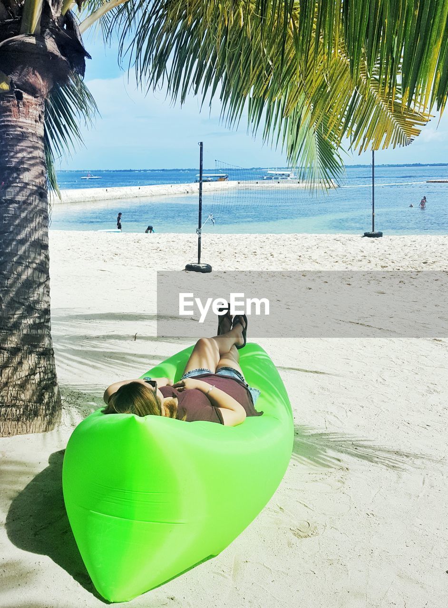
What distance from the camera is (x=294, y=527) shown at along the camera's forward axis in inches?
94.4

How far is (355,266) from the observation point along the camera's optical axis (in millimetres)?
9617

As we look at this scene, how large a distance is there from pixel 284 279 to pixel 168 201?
33.3m

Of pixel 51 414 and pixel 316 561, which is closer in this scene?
pixel 316 561

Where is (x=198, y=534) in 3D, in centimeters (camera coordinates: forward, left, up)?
(189, 10, -86)

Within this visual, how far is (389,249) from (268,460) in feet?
34.0

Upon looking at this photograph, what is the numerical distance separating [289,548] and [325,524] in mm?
272

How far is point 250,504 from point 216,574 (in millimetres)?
307

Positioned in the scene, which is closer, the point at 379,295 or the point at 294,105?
the point at 294,105

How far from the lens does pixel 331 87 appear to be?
3.24 meters

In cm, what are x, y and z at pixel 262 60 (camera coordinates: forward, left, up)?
(358, -27, 172)

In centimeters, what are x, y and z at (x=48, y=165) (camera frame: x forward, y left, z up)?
(452, 157, 124)

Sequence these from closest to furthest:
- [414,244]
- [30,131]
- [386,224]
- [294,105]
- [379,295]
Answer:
[30,131] → [294,105] → [379,295] → [414,244] → [386,224]

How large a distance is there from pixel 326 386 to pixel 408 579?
6.79 feet

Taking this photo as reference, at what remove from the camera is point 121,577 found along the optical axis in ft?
5.99

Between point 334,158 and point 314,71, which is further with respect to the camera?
point 334,158

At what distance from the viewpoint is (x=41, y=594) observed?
6.27ft

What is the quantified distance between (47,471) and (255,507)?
120 cm

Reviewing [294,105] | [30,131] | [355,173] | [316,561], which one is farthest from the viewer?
[355,173]

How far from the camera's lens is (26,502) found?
2.46 m

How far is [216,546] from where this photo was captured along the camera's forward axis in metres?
2.02

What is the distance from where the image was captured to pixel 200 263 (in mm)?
8883

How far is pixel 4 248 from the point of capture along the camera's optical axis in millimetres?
2795
